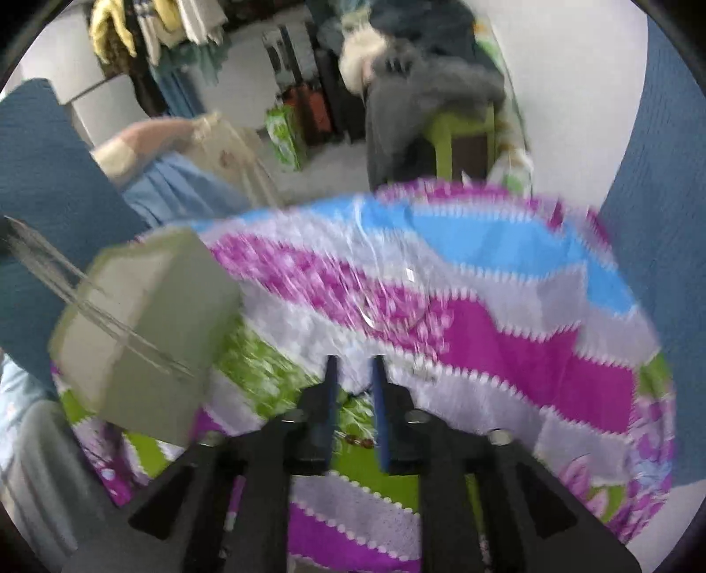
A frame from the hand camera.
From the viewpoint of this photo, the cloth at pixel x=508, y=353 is 18.7 centimetres away.
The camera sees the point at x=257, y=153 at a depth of 74.7 centimetres.
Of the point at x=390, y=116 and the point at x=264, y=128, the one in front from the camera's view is the point at x=390, y=116.
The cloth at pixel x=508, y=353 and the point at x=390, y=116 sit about 57.9 centimetres from each other.
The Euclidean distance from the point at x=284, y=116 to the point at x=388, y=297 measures 126.8 centimetres.
